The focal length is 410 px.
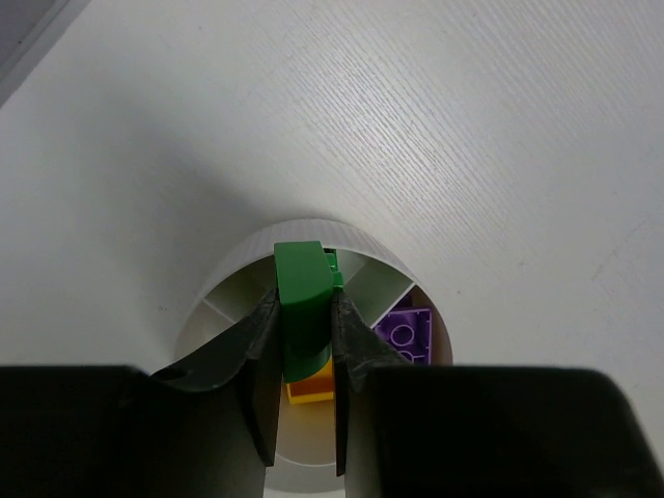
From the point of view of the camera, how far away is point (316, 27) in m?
0.25

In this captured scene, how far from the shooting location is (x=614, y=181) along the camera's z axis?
0.30 metres

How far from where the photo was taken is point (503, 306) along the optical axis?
1.038 ft

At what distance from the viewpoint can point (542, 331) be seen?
0.33 meters

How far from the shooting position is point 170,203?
272mm

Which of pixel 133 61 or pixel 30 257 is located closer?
pixel 133 61

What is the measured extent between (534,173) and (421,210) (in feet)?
0.28

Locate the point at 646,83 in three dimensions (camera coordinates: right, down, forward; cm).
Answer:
(22.3, -11.7, 27.8)

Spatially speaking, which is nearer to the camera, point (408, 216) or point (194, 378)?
point (194, 378)

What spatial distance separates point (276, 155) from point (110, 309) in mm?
161

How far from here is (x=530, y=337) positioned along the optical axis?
326 millimetres

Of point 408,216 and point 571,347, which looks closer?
point 408,216

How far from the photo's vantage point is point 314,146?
271mm

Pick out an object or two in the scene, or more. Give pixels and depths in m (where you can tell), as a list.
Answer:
- white bowl (223, 272)
- purple brick (407, 334): 0.226 m
- orange-yellow brick (311, 386)

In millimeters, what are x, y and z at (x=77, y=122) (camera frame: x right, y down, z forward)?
(-155, -82, 254)

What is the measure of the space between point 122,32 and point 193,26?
0.04 m

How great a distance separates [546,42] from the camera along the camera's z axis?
26.5 cm

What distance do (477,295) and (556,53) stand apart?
17.5cm
